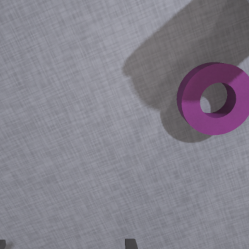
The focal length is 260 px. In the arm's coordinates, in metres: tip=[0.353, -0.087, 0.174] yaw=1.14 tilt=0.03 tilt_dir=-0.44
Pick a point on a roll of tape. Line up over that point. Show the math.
Roll of tape: pixel (232, 104)
Where the gripper would land: (87, 148)
Gap right in the image ~ 0.134 m
Gap up in the image ~ 0.048 m
Image right, in the arm's axes = (cos(yaw), sin(yaw)) = (cos(1.14), sin(1.14)) = (0.418, 0.909)
Image up, in the arm's axes = (-sin(yaw), cos(yaw)) = (-0.909, 0.418)
Move = gap right * image right + gap up * image up = 0.134 * (0.418, 0.909) + 0.048 * (-0.909, 0.418) = (0.012, 0.142) m
Goal = tip + move = (0.353, -0.087) + (0.012, 0.142) = (0.365, 0.055) m
Distance to move = sqrt(0.012**2 + 0.142**2) = 0.143 m
Lined up before the move (within 0.02 m)? 0.143 >= 0.02, so no
